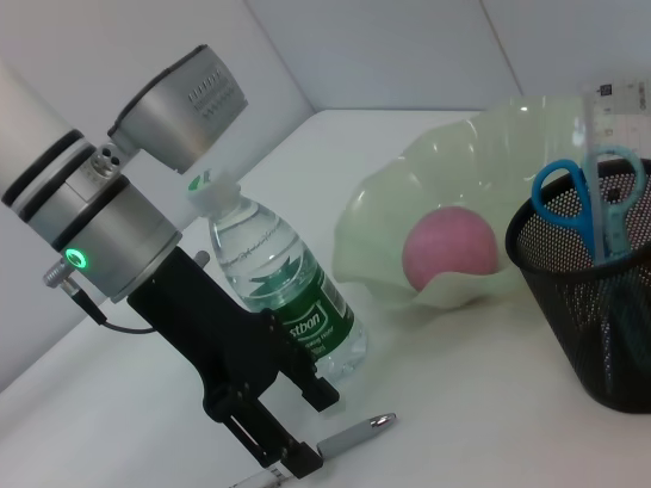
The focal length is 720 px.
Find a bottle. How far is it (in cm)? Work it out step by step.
Position in the image: (265, 259)
Edge pixels: (203, 174), (346, 375)
Size in the image = √((346 - 203)² + (375 - 174)²) = 247 px
Actual size ≈ 17.9 cm
Depth = focal length × actual size / size in the image = 720 × 17.9 / 247 = 52.2 cm
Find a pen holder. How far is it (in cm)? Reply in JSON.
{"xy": [596, 307], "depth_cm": 33.7}
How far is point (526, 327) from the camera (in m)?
0.47
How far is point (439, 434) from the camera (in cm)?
43.9
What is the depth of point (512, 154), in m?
0.58
